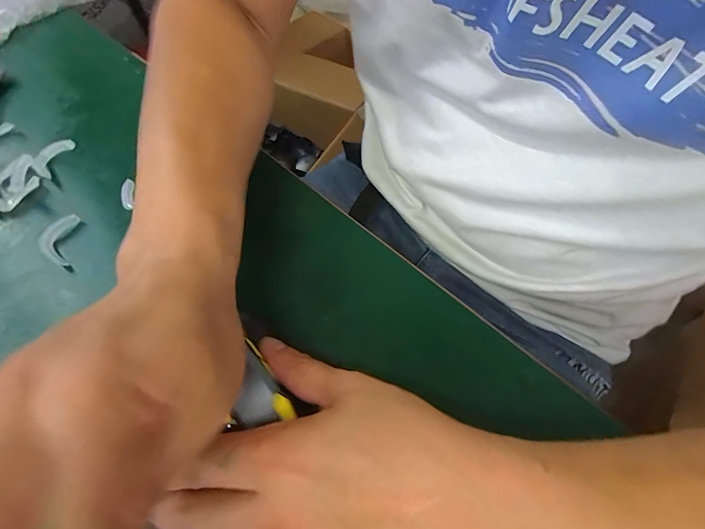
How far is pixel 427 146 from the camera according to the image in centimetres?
30.4

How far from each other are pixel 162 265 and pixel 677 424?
0.559 m

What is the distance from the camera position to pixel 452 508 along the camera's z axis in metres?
0.155

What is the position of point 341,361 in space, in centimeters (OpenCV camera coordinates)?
(-0.7, 6.4, 24.9)

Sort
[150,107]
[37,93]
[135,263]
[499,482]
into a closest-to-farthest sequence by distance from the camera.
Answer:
[499,482] < [135,263] < [150,107] < [37,93]

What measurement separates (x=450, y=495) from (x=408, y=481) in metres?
0.018

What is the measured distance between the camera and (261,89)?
283 millimetres

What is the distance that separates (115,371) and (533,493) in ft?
0.544

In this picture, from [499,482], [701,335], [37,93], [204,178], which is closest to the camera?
[499,482]

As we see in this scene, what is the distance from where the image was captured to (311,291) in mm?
275

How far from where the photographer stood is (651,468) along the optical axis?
15.8cm

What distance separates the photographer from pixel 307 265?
283 mm

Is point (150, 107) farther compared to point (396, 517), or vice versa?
point (150, 107)

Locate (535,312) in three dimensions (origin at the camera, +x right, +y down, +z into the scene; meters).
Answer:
(0.165, 0.044, 0.342)

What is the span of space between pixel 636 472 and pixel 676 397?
1.327ft

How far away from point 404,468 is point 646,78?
20.5cm

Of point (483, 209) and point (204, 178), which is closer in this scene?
point (204, 178)

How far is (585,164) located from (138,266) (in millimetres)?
248

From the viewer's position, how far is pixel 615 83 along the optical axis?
183 mm

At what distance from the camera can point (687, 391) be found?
1.461 ft

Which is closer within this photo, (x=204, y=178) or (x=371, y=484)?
(x=371, y=484)

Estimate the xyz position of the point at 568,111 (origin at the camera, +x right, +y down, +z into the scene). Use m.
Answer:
(0.120, -0.085, 0.210)

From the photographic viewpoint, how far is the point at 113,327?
0.148 m
